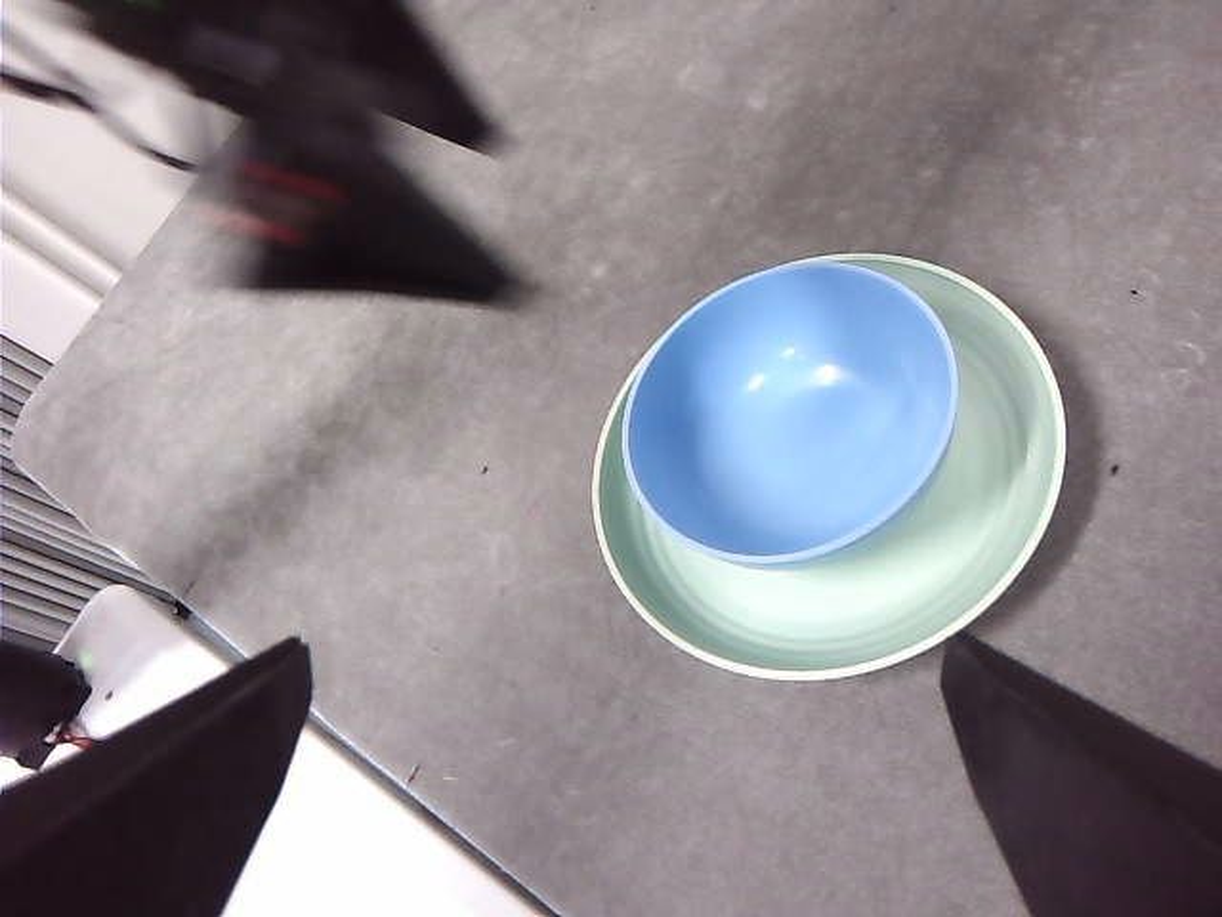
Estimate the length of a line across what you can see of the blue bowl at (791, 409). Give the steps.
True span: about 13.3 cm
Opposite edges: (673, 530), (910, 293)
Span in the image = sqrt((910 - 673)^2 + (530 - 293)^2) = 335 px
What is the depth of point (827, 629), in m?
0.348
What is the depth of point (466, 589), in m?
0.440
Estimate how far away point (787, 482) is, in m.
0.386
